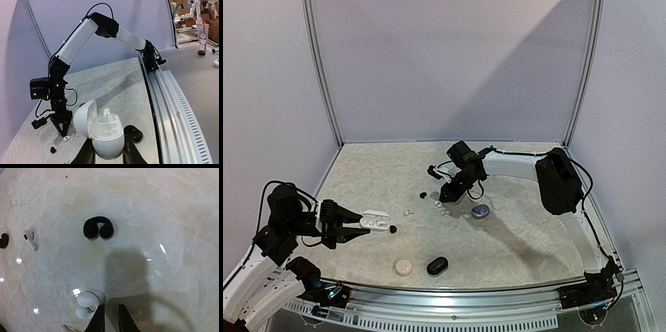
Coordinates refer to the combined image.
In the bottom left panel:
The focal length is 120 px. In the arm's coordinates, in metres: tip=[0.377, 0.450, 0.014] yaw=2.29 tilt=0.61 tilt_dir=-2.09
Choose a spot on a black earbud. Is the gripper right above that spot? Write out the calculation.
Black earbud: pixel (98, 229)
Where the gripper would land: (112, 307)
Error right in the image ≈ -0.010 m
Error up in the image ≈ 0.072 m
Image right, in the arm's axes = (cos(yaw), sin(yaw)) = (cos(2.29), sin(2.29)) = (-0.659, 0.752)
Image up, in the arm's axes = (-sin(yaw), cos(yaw)) = (-0.752, -0.659)
Move = error right · image right + error up · image up = -0.010 · (-0.659, 0.752) + 0.072 · (-0.752, -0.659) = (-0.048, -0.055) m
Goal = tip + move = (0.377, 0.450) + (-0.048, -0.055) = (0.329, 0.395) m
Length of the move = √((-0.048)² + (-0.055)²) = 0.073 m
Lined up (within 0.02 m)? 0.073 ≥ 0.02, so no
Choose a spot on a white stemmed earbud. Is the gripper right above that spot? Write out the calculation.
White stemmed earbud: pixel (31, 240)
Where the gripper would land: (112, 307)
Error right in the image ≈ -0.098 m
Error up in the image ≈ 0.069 m
Image right, in the arm's axes = (cos(yaw), sin(yaw)) = (cos(2.29), sin(2.29)) = (-0.659, 0.752)
Image up, in the arm's axes = (-sin(yaw), cos(yaw)) = (-0.752, -0.659)
Move = error right · image right + error up · image up = -0.098 · (-0.659, 0.752) + 0.069 · (-0.752, -0.659) = (0.013, -0.119) m
Goal = tip + move = (0.377, 0.450) + (0.013, -0.119) = (0.390, 0.331) m
Length of the move = √(0.013² + (-0.119)²) = 0.120 m
Lined up (within 0.02 m)? 0.120 ≥ 0.02, so no
